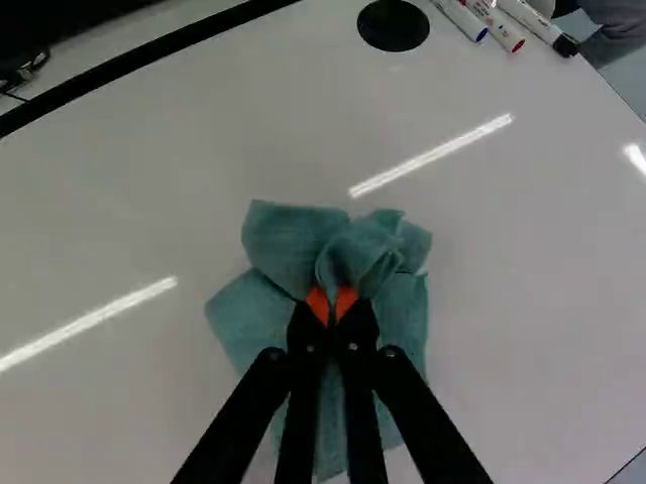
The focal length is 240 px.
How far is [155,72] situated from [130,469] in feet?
1.332

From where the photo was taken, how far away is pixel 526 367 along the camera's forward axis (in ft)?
0.673

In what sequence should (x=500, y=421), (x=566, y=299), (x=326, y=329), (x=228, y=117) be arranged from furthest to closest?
(x=228, y=117) > (x=566, y=299) > (x=500, y=421) > (x=326, y=329)

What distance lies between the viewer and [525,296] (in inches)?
8.62

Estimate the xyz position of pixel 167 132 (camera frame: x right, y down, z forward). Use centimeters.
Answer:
(-18.1, -13.0, 26.2)

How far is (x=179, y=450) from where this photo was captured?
0.192 metres

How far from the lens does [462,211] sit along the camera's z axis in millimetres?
240

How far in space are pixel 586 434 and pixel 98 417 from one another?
16.22 inches

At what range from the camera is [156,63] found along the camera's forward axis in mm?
285

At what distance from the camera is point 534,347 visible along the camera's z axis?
0.684ft

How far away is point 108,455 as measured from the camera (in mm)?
190

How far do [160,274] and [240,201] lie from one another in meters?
0.102

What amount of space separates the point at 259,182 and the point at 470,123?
238 mm

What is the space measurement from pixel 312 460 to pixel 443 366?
16.5cm

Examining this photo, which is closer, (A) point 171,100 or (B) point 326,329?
(B) point 326,329

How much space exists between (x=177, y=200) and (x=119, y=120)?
0.421 feet

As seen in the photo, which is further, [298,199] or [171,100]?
[171,100]

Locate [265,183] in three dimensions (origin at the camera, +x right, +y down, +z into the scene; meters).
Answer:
(-0.068, -0.070, 0.248)

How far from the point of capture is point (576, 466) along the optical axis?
185 mm

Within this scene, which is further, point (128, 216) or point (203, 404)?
point (128, 216)

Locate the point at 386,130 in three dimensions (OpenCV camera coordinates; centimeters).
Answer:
(5.9, -13.1, 26.2)

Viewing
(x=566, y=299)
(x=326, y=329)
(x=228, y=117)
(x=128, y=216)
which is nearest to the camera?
(x=326, y=329)

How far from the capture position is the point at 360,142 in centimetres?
25.9
